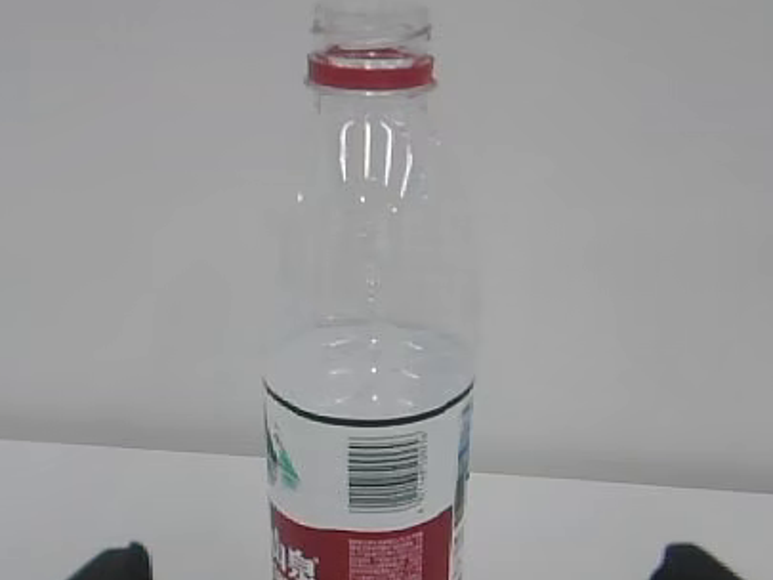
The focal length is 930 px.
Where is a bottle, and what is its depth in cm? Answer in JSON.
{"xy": [369, 367], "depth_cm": 25.2}
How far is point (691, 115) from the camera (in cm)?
39.5
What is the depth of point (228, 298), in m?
0.46
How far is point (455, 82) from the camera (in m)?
0.40
